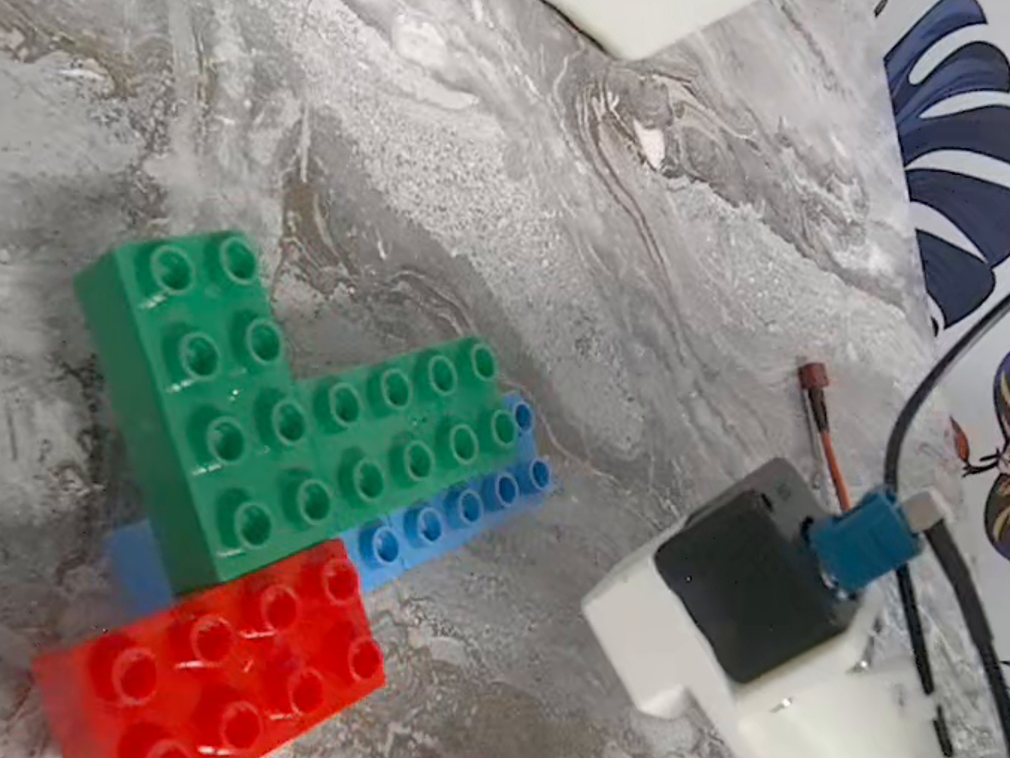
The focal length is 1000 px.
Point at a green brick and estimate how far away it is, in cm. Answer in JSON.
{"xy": [191, 350], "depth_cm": 19.5}
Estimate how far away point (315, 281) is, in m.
0.272
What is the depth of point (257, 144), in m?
0.266
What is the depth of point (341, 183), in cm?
28.4
